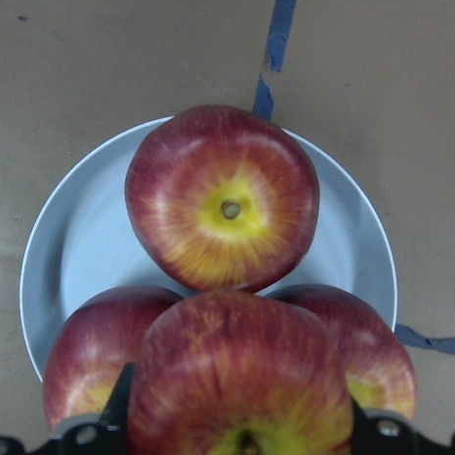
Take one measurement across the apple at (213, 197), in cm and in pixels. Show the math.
Real size ≈ 7.4 cm
Edges: (125, 196), (318, 200)
Size in the image = sqrt((318 - 125)^2 + (200 - 196)^2) = 193 px
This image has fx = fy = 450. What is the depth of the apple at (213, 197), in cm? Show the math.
Depth = focal length * real size / size in the image = 450 * 7.4 / 193 = 17.3 cm
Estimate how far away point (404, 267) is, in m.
0.239
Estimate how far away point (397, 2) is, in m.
0.222
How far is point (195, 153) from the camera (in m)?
0.163
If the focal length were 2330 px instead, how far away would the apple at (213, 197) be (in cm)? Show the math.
Depth = focal length * real size / size in the image = 2330 * 7.4 / 193 = 89.3 cm
